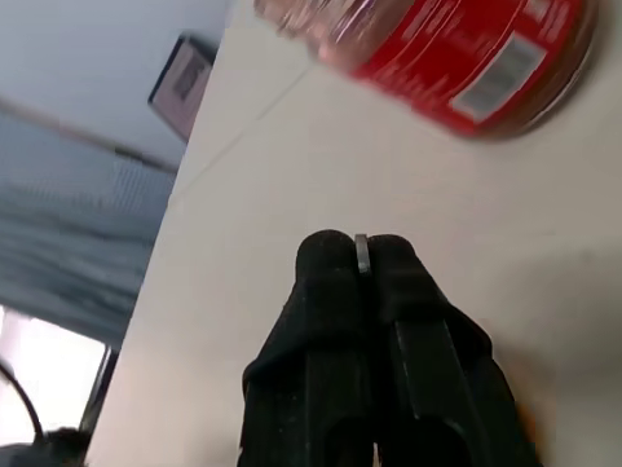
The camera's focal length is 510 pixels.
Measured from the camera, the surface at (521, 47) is 13.9 centimeters away.
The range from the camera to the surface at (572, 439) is 11.7 centimeters.
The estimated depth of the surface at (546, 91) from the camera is 14.8 centimeters.
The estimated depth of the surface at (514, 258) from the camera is 15.0 centimeters.
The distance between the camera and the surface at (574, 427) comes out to 11.7 centimeters.
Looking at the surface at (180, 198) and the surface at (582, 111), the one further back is the surface at (180, 198).
